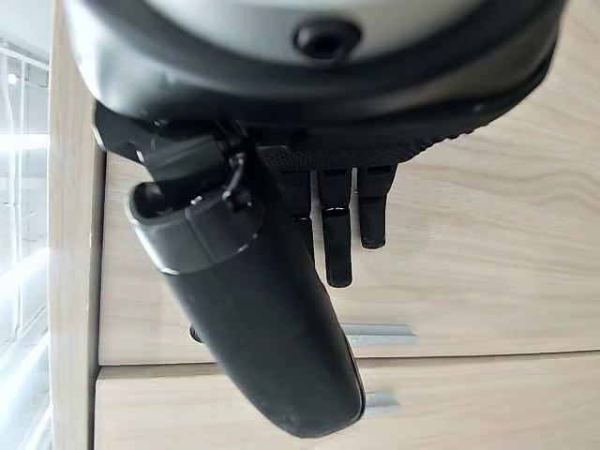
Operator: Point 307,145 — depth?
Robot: 6.8 cm.
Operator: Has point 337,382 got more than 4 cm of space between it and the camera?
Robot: Yes.
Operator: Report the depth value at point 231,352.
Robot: 5.6 cm.
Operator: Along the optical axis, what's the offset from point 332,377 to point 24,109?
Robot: 7.2 cm.
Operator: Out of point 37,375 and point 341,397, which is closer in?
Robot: Point 341,397.
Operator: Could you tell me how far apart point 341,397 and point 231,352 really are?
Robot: 2.9 cm.
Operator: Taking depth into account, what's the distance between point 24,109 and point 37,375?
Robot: 15.1 cm.
